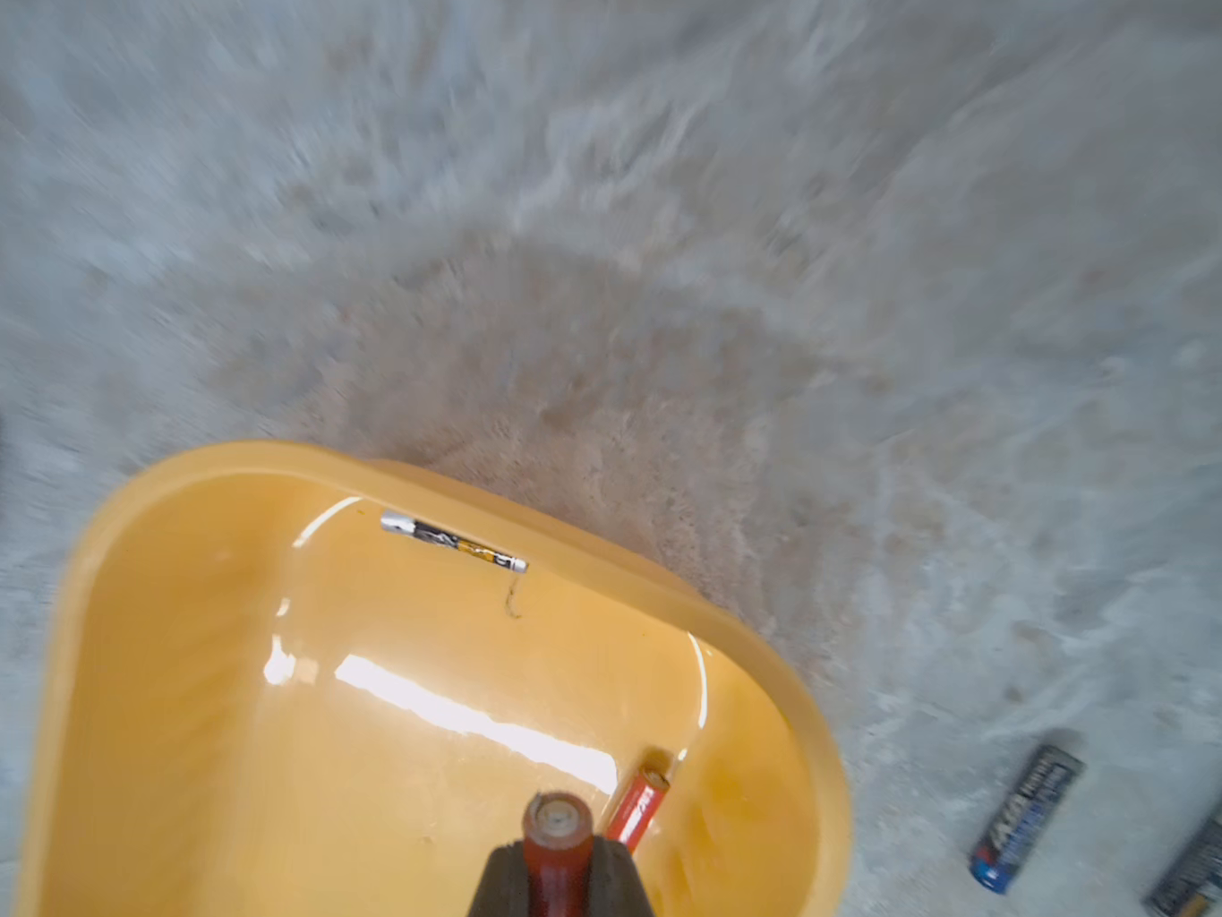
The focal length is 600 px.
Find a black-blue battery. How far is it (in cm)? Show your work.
Location: (1055, 767)
Edge pixels: (981, 884), (1064, 751)
Span in the image = sqrt((1064 - 981)^2 + (884 - 751)^2) = 157 px
Real span: about 4.4 cm
Distance from the camera = focal length * real span / span in the image = 600 * 4.4 / 157 = 16.8 cm
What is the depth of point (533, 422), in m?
0.171
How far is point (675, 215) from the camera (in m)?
0.155
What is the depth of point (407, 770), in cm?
19.8
